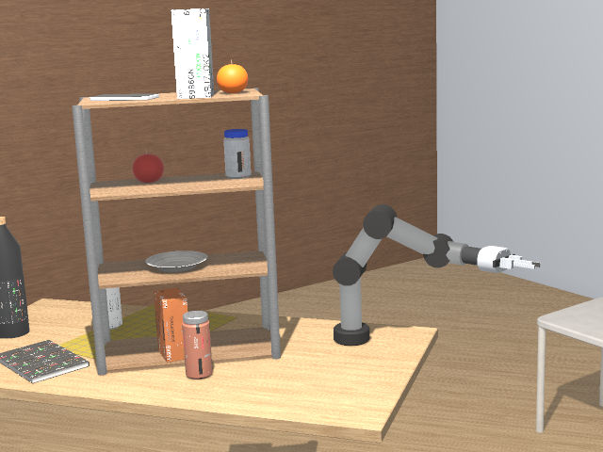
- Give the depth of the book located at (41, 361) relative to the camera. (in m) Reply in plain English.
- 2.17 m.
- Camera distance of the point at (16, 335) in m? Reply in plain English.
- Around 2.38 m.
- Which one's further back, the point at (285, 304) or the box located at (170, 322)? Reply in plain English.
- The point at (285, 304).
- How far away from the viewer does the jar located at (236, 153) sit in m? Reply in plain English.
- Maybe 2.16 m.
